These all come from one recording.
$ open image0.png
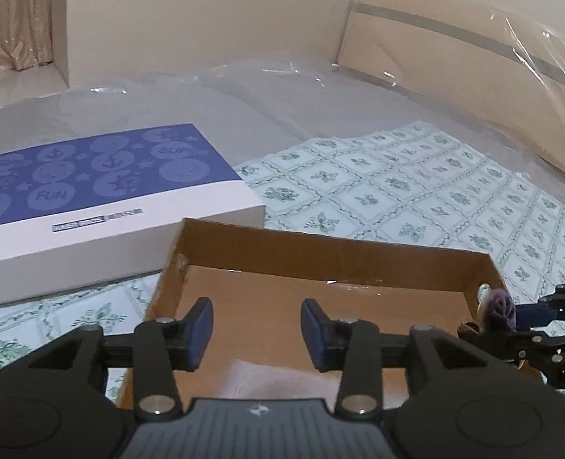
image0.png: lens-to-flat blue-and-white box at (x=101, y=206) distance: 32.7 cm
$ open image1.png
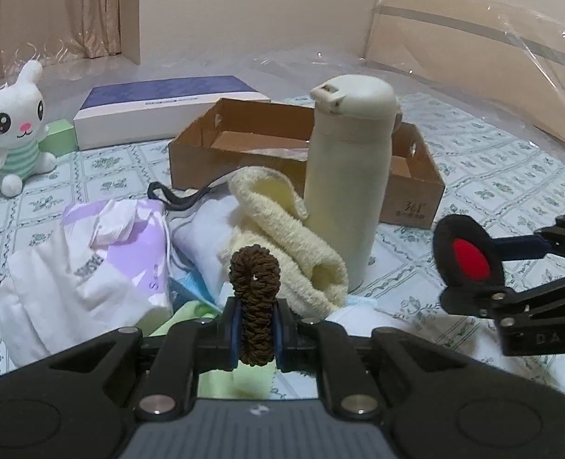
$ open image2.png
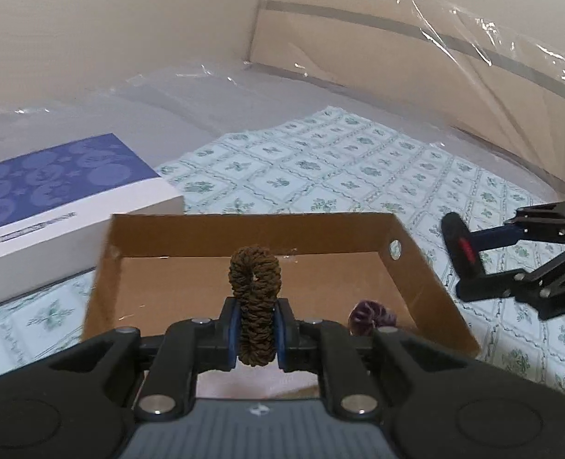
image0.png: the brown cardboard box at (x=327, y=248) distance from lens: 33.5 cm
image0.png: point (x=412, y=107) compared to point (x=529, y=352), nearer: Point (x=529, y=352)
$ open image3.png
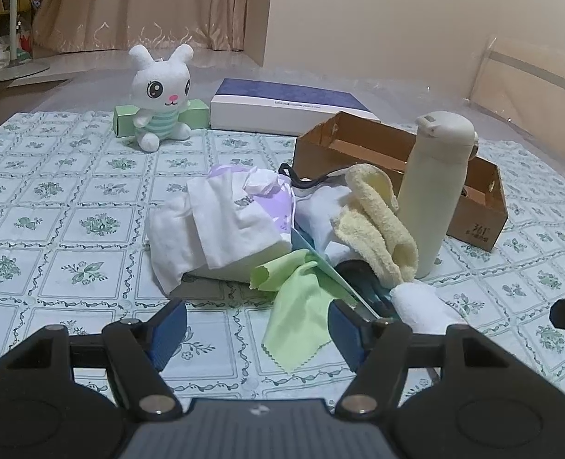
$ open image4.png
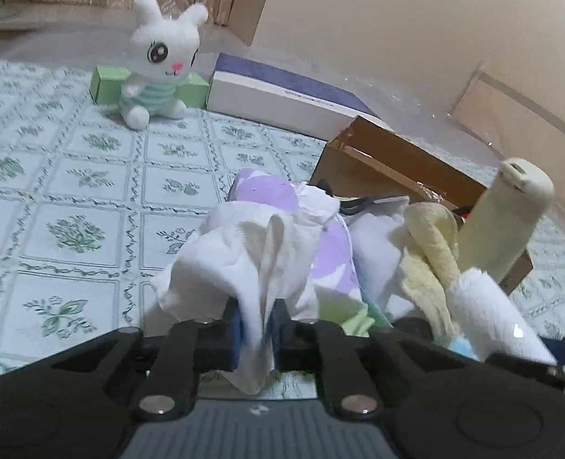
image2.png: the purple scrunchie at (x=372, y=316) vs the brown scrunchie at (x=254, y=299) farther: The purple scrunchie
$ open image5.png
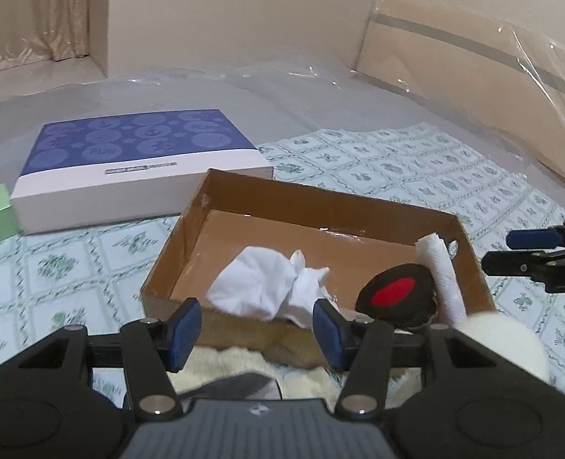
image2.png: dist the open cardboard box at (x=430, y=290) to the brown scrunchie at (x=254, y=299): 27.3 cm
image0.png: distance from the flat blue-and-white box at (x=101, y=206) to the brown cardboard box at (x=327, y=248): 23.7 cm
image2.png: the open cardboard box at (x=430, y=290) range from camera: 34.0 cm
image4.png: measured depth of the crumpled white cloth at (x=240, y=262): 13.7 cm
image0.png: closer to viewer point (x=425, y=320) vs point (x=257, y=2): Point (x=425, y=320)
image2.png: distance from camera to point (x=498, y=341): 34.9 cm
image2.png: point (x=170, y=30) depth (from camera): 114.0 cm
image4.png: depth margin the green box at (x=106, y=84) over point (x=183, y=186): 7.6 cm
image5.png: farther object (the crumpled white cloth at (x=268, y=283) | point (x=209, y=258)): Point (x=209, y=258)
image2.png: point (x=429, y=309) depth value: 33.7 cm
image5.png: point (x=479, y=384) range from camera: 6.2 cm
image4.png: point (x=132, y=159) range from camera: 36.0 cm
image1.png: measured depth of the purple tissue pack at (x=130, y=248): 22.7 cm
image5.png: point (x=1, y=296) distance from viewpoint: 27.5 cm
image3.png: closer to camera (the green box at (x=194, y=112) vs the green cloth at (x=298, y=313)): The green cloth
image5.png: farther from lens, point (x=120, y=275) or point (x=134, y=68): Point (x=134, y=68)
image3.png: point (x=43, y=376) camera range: 5.8 cm
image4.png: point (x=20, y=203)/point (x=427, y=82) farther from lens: Point (x=427, y=82)
